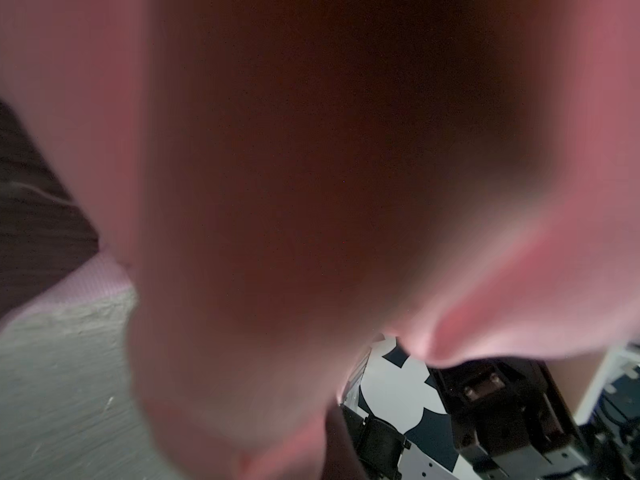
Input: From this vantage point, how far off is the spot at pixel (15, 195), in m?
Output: 0.062 meters
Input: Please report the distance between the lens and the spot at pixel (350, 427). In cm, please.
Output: 50.3 centimeters
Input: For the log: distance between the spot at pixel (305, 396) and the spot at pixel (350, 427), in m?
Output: 0.510 meters
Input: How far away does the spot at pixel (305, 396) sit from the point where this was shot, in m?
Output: 0.078 meters
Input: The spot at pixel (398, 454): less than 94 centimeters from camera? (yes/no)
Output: Yes
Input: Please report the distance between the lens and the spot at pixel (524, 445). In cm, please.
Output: 17.0 centimeters
